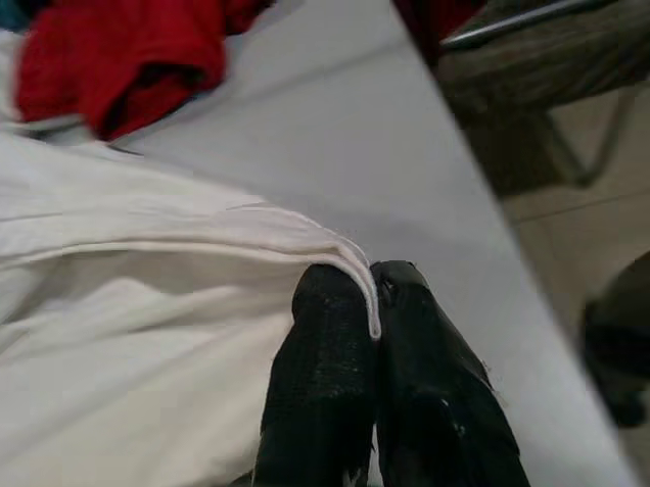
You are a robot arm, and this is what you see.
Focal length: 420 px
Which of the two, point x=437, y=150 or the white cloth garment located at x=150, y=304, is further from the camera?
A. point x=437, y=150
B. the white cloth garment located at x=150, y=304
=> A
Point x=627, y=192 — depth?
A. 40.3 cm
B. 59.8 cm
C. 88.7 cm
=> C
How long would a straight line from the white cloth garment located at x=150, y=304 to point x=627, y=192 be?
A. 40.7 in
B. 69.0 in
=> A
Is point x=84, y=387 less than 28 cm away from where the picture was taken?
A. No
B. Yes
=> B
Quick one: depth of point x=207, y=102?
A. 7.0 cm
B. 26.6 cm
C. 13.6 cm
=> B
